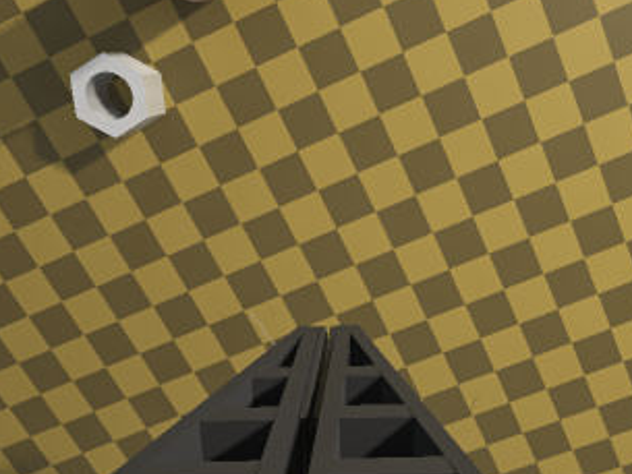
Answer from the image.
The range from the camera to pixel [523, 19] is 12 cm.
In camera coordinates, the nut at pixel [100, 102] has a depth of 14 cm.
The estimated depth of pixel [371, 154] from the camera is 14 cm.
